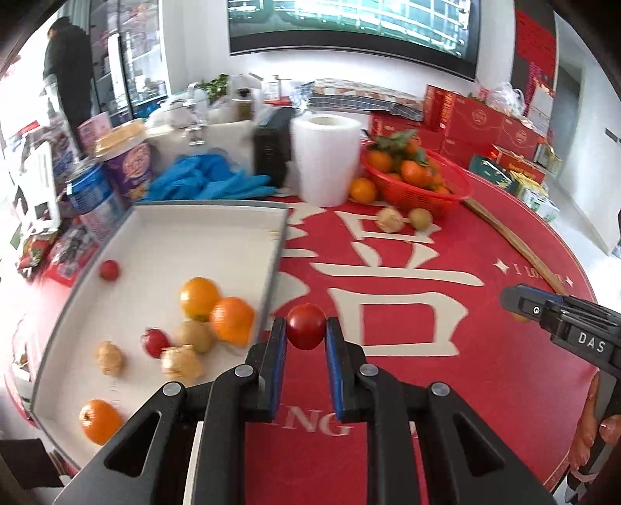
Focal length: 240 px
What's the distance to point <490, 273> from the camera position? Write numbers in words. two hundred ten millimetres
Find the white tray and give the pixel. <217, 222>
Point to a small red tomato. <306, 327>
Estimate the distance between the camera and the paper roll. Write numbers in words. two hundred forty-one millimetres
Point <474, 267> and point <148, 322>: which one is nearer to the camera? point <148, 322>
